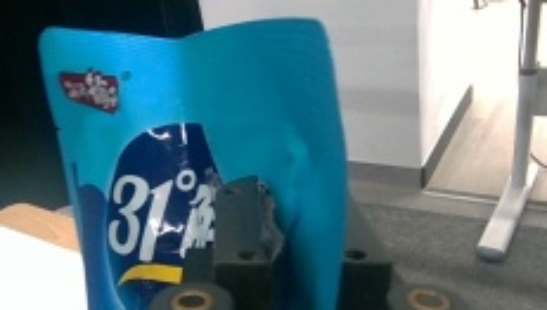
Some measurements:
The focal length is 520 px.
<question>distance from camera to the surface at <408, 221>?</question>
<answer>Approximately 1.6 m</answer>
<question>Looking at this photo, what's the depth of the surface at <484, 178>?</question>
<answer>Approximately 1.7 m</answer>
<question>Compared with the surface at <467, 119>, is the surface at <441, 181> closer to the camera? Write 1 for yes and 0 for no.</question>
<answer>1</answer>
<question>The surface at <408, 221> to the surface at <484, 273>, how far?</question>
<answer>Approximately 0.3 m</answer>
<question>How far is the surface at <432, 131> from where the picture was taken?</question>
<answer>Approximately 1.8 m</answer>
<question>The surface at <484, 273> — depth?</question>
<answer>Approximately 1.3 m</answer>
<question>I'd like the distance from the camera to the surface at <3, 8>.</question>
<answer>Approximately 1.3 m</answer>
